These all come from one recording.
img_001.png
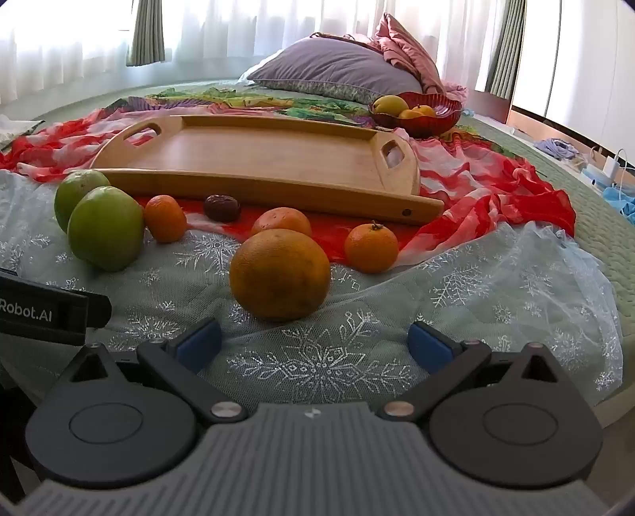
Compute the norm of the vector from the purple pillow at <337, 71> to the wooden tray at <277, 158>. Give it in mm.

797 mm

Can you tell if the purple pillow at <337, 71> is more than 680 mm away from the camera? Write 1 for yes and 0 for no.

1

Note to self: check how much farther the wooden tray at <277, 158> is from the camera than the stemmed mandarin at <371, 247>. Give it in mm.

142 mm

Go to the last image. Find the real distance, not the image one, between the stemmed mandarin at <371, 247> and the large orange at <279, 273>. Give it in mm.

75 mm

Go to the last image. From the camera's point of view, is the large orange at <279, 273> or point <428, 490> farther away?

The large orange at <279, 273>

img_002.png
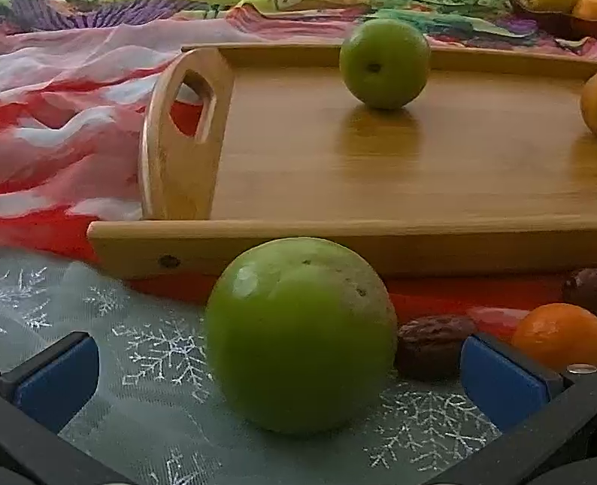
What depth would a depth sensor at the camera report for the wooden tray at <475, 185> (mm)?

274 mm

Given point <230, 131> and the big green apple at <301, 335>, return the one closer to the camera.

The big green apple at <301, 335>

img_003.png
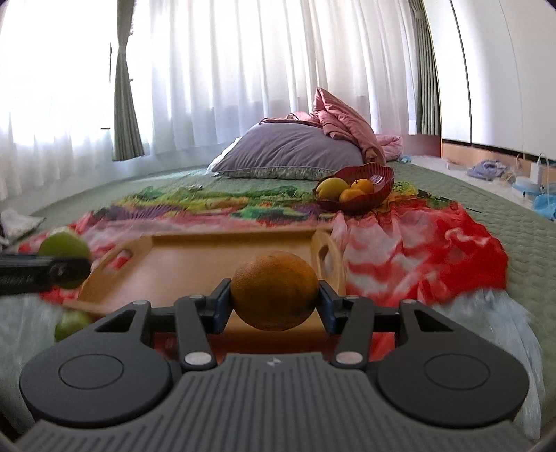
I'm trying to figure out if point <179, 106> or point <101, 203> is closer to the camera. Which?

Point <101, 203>

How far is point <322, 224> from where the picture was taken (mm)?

530 mm

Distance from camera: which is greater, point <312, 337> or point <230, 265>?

Point <230, 265>

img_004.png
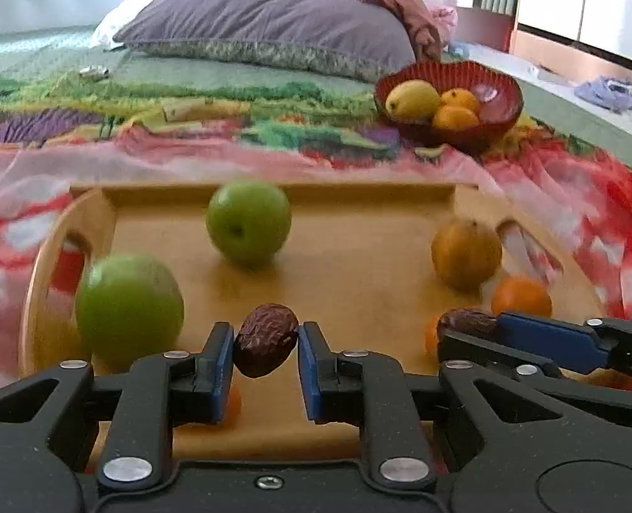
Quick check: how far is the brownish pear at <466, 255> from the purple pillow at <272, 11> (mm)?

804 mm

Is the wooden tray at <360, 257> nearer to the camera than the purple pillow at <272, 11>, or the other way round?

The wooden tray

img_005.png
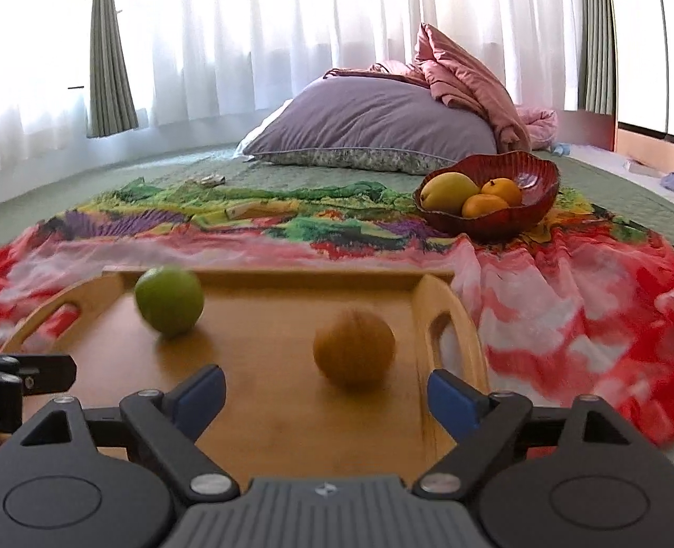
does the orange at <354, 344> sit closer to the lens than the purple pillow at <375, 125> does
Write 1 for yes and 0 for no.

1

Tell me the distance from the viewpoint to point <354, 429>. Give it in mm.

218 mm

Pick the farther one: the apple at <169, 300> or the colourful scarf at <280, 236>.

The colourful scarf

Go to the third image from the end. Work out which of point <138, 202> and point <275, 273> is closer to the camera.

Point <275, 273>

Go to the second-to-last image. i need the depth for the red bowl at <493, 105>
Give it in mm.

634 mm

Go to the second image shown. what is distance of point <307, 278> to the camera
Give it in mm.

144 mm

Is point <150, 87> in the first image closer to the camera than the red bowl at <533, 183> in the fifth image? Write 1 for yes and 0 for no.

0

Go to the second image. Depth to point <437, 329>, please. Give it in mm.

178 mm

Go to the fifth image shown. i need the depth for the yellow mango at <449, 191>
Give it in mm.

521 mm

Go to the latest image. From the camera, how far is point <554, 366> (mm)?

251 mm

